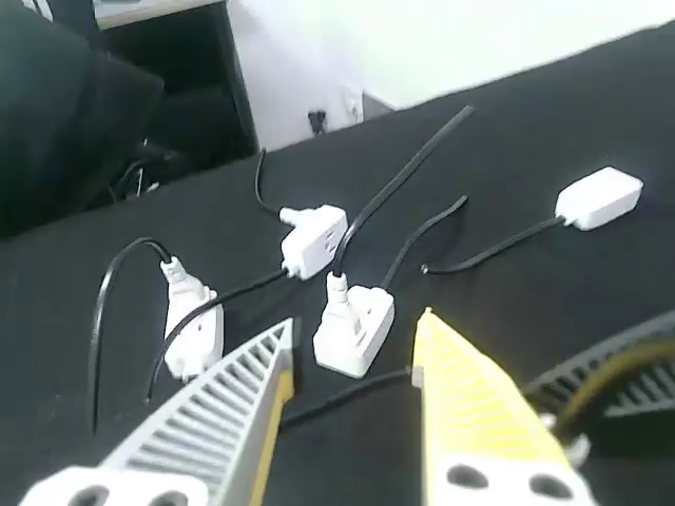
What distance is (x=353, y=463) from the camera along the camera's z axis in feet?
0.72

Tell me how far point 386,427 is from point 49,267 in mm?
284

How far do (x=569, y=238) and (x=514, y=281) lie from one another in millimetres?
57

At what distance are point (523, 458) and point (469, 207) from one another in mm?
295

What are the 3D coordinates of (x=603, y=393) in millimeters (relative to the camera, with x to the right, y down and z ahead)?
(62, 33, 107)

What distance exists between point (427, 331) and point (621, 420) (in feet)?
0.15

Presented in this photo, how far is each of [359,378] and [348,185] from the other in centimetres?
19.2

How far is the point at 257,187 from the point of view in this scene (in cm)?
41.2

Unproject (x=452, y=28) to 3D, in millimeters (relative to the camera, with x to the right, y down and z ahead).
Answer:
(270, -466, 1028)

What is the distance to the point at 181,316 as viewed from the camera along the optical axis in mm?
272

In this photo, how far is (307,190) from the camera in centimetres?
40.4

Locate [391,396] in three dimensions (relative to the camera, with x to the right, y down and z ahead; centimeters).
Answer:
(3.3, 7.6, 24.3)

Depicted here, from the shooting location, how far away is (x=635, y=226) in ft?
1.04

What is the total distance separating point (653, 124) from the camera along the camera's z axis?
412 mm

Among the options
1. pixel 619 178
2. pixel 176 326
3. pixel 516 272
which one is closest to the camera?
pixel 176 326

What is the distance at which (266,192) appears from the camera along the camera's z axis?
16.11 inches

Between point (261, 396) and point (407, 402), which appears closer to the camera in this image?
point (261, 396)

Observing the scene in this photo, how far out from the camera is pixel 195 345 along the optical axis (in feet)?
0.87

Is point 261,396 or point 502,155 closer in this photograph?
point 261,396

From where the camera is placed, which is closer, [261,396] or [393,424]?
[261,396]

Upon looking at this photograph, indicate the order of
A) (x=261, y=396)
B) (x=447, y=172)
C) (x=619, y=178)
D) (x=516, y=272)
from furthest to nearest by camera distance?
1. (x=447, y=172)
2. (x=619, y=178)
3. (x=516, y=272)
4. (x=261, y=396)

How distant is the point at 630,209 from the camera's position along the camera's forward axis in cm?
32.3

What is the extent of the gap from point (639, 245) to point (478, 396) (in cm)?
26.8
